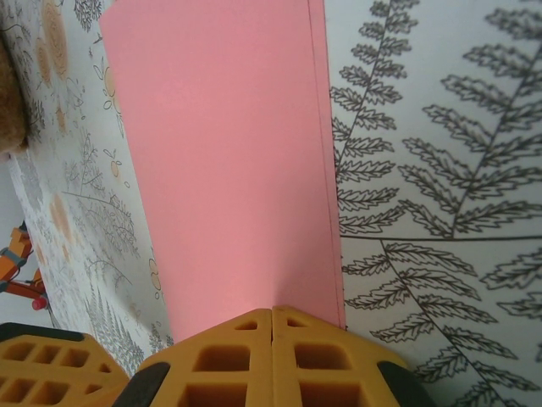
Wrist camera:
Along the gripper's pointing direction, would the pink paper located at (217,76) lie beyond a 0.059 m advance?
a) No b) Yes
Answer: a) No
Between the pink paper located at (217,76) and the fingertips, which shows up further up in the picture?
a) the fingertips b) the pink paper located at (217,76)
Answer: b) the pink paper located at (217,76)
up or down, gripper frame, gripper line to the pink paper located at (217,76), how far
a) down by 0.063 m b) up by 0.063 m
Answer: b) up by 0.063 m
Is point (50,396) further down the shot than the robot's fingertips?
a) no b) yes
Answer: b) yes
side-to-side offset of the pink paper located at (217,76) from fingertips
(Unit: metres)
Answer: left by 0.015 m
